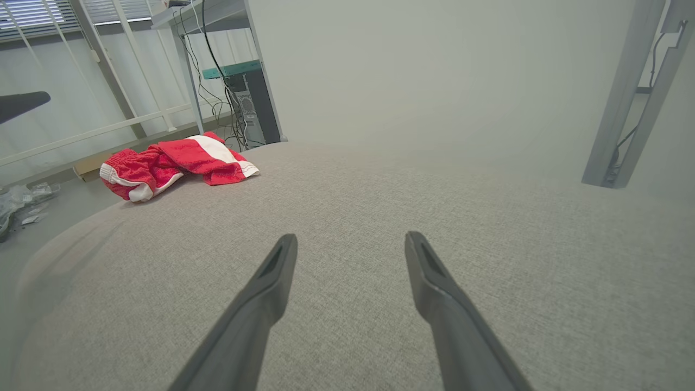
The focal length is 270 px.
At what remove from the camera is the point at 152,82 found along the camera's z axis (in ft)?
6.450

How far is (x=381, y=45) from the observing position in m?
0.642

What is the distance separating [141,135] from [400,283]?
2.498 meters

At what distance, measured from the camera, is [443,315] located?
0.075 metres

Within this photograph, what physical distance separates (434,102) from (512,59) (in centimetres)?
17.2

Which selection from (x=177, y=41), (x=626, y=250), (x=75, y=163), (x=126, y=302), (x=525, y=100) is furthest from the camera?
(x=75, y=163)

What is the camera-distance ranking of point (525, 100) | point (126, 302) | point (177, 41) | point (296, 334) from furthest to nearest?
point (177, 41) → point (525, 100) → point (126, 302) → point (296, 334)

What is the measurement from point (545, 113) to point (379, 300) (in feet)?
1.706

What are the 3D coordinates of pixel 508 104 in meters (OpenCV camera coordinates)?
(0.319, -0.178, 0.525)

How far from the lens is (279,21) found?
818 millimetres

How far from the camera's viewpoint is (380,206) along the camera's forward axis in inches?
10.61

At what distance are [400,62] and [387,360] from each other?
25.27 inches

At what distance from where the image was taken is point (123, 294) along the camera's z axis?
0.726ft

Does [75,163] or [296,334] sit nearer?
[296,334]

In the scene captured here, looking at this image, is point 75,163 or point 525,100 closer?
point 525,100

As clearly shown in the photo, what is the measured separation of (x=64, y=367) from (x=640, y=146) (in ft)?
2.475

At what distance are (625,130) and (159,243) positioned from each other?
693 millimetres

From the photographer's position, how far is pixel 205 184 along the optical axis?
0.394m

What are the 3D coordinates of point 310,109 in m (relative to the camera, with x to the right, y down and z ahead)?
(-0.119, -0.288, 0.913)

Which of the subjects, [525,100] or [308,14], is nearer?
[525,100]

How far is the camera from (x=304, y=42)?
79.2 cm

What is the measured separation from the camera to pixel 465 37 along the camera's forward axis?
522 millimetres

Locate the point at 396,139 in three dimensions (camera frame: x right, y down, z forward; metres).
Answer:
(0.138, -0.153, 0.738)
